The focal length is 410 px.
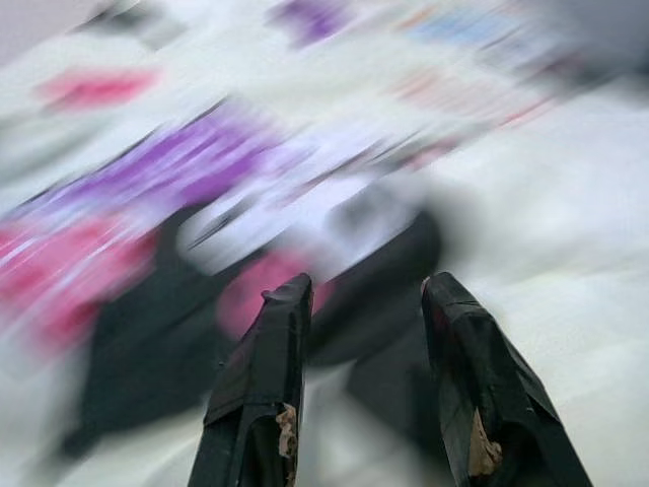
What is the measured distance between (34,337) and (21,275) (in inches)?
1.29

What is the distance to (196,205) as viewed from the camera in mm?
216

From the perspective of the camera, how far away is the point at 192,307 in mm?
178

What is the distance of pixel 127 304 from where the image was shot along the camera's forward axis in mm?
179

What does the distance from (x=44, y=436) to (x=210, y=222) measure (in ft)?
0.361

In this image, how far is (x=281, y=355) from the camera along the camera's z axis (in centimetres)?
7.2

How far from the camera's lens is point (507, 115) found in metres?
0.278

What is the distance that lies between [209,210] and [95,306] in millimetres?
69

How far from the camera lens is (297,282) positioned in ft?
0.356

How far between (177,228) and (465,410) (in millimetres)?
168

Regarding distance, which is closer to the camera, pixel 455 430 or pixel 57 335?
pixel 455 430

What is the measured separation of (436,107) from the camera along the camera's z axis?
290 millimetres

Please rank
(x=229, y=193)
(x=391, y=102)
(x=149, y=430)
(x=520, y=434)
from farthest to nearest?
(x=391, y=102)
(x=229, y=193)
(x=149, y=430)
(x=520, y=434)

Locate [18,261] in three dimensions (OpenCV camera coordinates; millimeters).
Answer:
(-142, 11, 190)

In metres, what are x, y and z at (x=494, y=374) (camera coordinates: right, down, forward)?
(0.028, 0.023, 0.067)

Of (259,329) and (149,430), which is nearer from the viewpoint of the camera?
(259,329)

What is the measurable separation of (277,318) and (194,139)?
0.696 ft

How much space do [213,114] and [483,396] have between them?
0.269m

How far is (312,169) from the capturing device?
0.235 metres

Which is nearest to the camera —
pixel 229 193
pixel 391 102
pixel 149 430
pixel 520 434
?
pixel 520 434

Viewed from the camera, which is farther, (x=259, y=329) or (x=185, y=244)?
(x=185, y=244)

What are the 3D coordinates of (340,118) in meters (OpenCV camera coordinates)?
(0.011, -0.082, 0.283)

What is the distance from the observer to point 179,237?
0.200m
